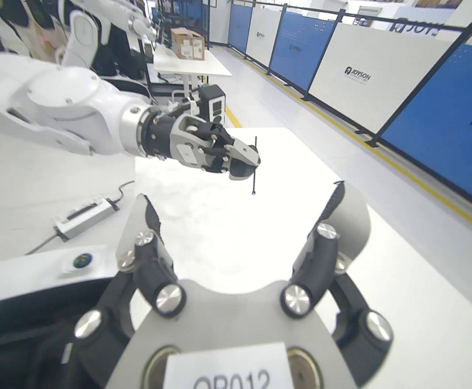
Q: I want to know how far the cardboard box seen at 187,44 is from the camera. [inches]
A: 53.0 in.
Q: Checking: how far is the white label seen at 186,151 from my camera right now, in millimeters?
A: 217 mm.
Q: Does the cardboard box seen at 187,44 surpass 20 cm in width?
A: Yes.
